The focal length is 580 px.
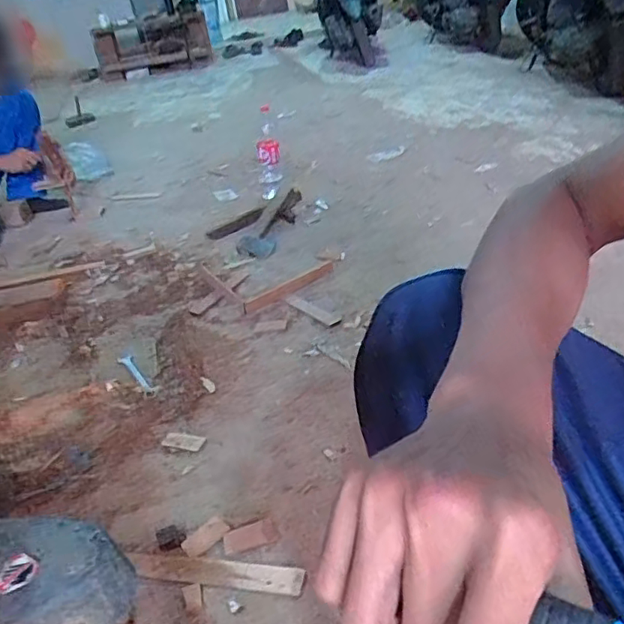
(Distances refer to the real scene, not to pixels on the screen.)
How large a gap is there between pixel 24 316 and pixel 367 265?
90.1cm

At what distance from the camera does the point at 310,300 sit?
4.804 ft

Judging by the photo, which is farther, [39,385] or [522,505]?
[39,385]

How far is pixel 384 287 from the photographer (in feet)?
5.04

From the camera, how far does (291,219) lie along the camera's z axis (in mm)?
1930

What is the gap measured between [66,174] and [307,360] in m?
1.35

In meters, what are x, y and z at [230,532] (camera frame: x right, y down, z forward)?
(-0.124, 0.337, 0.885)

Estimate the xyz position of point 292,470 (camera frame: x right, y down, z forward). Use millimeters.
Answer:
(-34, 273, 1001)

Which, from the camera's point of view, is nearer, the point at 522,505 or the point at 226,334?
the point at 522,505

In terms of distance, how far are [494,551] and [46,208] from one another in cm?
223.7

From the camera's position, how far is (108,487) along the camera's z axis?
3.304 ft

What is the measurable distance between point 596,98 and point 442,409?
2598 mm

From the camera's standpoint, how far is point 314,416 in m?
1.10

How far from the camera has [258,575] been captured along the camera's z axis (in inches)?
32.07

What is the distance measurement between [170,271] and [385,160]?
3.617 ft

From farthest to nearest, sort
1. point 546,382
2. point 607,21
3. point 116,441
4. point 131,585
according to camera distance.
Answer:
point 607,21, point 116,441, point 131,585, point 546,382

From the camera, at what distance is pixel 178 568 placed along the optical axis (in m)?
0.84

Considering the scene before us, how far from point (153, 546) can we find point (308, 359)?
0.51 metres

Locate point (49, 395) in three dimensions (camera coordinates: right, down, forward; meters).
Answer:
(-0.567, 0.180, 1.253)

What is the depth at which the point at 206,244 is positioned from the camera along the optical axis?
6.060 feet

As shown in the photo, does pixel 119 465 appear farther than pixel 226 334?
No

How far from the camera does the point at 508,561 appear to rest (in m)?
0.17

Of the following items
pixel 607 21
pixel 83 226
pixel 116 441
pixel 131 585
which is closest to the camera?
pixel 131 585
